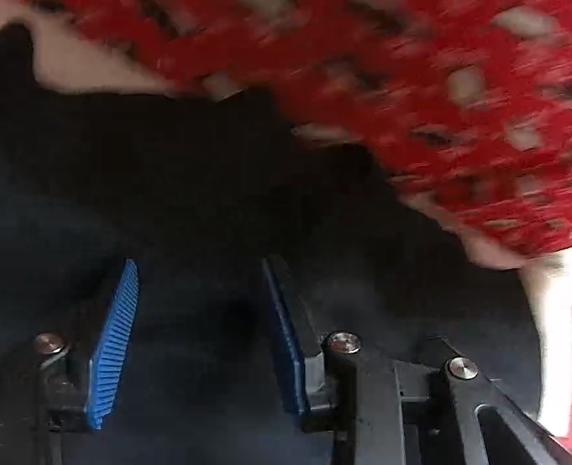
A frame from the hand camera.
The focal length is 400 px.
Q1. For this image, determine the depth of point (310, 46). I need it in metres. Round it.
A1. 0.21m

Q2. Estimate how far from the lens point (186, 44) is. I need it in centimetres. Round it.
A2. 21cm

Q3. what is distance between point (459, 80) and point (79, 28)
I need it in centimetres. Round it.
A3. 24cm

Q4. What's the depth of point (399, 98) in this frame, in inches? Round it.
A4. 10in

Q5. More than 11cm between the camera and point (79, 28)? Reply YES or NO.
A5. YES

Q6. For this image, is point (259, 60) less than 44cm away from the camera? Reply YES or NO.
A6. YES

